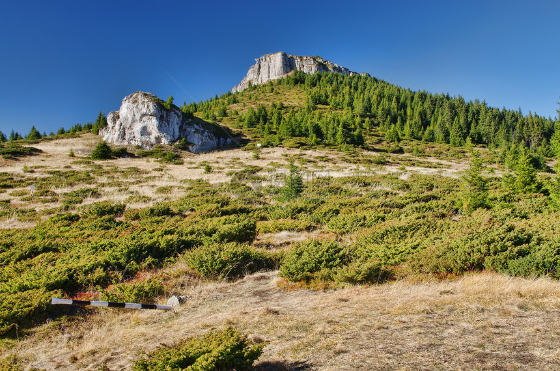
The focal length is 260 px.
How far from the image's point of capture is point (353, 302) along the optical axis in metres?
4.74

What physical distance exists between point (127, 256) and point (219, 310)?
394 centimetres

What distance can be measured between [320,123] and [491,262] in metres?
62.4

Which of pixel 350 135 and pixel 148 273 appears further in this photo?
pixel 350 135

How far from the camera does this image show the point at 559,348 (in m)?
2.78

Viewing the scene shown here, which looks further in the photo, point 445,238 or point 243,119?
point 243,119

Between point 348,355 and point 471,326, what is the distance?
5.80 feet

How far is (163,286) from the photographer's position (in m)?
6.06

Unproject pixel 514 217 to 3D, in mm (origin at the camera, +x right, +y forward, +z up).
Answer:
(8307, 9367, -1121)

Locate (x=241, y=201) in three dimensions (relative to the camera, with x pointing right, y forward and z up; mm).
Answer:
(-2392, 16578, -1002)

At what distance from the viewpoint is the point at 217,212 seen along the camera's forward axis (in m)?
13.0

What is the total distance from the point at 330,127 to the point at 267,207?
43307 mm

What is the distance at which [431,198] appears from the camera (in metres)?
15.5

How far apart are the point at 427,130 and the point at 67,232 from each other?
7823 cm

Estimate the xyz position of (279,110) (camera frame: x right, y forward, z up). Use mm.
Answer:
(-96, 77500, 21890)

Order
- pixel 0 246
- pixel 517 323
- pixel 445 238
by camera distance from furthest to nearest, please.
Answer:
pixel 0 246, pixel 445 238, pixel 517 323

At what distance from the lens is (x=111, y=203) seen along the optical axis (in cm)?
1587

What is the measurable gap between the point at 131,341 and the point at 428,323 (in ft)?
14.3

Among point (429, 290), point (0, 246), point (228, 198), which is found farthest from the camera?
point (228, 198)

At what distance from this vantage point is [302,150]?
1807 inches

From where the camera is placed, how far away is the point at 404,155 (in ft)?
160

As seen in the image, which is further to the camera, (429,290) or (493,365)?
(429,290)

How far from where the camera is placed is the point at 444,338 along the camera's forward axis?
10.6 feet
